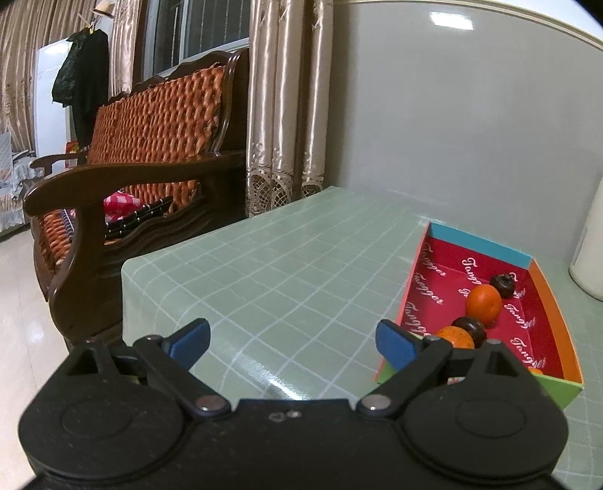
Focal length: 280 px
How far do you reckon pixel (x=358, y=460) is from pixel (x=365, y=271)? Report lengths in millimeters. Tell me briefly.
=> Around 302 millimeters, point to point.
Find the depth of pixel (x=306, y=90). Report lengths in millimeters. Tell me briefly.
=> Maybe 591 millimeters.
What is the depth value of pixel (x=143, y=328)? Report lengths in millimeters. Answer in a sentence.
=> I'd say 293 millimeters.
